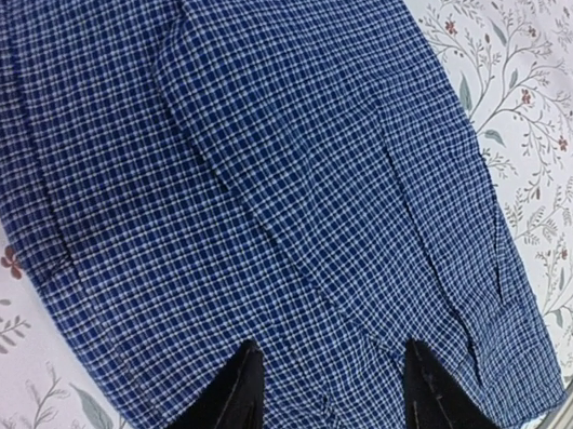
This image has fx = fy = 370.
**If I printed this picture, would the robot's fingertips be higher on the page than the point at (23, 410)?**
yes

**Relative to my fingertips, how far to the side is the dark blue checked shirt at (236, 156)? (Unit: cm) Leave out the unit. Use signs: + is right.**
-4.7

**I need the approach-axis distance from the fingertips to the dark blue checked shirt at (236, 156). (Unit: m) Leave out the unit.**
0.096

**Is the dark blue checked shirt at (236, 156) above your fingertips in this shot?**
yes

